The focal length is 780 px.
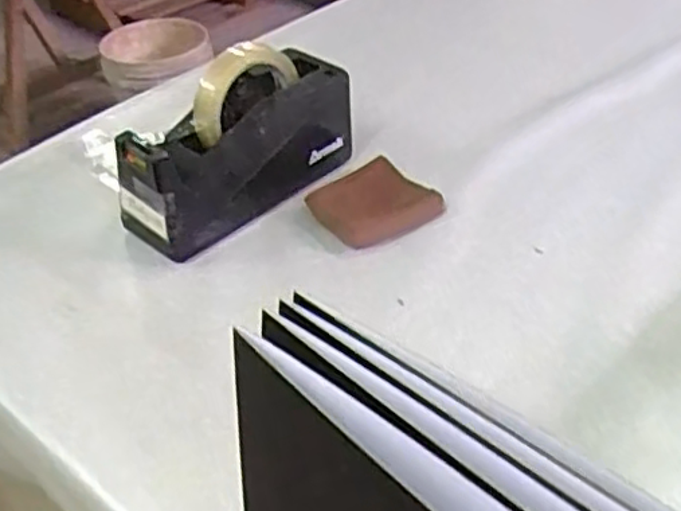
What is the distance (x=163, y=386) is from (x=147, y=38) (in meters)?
2.007

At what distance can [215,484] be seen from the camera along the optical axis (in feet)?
1.514

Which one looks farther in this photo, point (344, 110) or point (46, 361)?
point (344, 110)

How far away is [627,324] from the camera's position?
544 mm

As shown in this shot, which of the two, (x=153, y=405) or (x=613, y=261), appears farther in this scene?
(x=613, y=261)

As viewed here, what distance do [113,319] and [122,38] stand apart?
2.013 metres

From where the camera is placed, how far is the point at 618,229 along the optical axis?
0.627 meters

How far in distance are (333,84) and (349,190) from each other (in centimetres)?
9.8

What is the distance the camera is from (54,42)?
2.564m

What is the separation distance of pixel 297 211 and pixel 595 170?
0.269 m

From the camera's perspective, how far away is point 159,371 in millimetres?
539

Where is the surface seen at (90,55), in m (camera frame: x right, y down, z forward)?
(-0.810, -0.648, 2.550)

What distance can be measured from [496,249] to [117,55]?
2015 mm

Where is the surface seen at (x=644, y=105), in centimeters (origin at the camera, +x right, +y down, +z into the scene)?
(30.6, -15.1, 77.3)

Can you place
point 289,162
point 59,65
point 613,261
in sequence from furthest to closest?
point 59,65 → point 289,162 → point 613,261

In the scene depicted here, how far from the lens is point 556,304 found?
1.863 ft

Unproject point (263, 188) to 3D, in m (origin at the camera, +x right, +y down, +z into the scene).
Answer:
(-0.064, -0.056, 0.659)

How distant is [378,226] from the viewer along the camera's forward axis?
0.640m

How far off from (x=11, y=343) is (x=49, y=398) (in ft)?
0.202

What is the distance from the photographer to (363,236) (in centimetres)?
63.9

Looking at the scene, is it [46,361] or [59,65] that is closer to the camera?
[46,361]

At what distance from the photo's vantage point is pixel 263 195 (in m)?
0.663

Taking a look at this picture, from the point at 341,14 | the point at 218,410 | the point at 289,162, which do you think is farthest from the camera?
the point at 341,14
